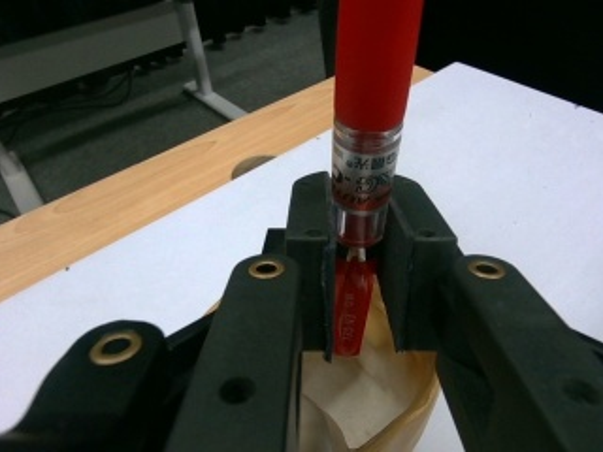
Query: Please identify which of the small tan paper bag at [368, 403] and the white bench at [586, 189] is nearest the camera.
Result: the small tan paper bag
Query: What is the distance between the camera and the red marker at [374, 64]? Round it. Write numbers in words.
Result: seven centimetres
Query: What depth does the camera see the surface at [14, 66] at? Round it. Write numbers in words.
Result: one hundred thirty-one centimetres
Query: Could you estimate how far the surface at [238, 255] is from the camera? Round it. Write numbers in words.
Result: twenty-five centimetres
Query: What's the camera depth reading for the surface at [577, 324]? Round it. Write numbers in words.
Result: twenty centimetres
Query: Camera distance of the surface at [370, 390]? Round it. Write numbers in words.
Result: seventeen centimetres
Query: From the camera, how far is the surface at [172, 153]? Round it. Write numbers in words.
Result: thirty-six centimetres
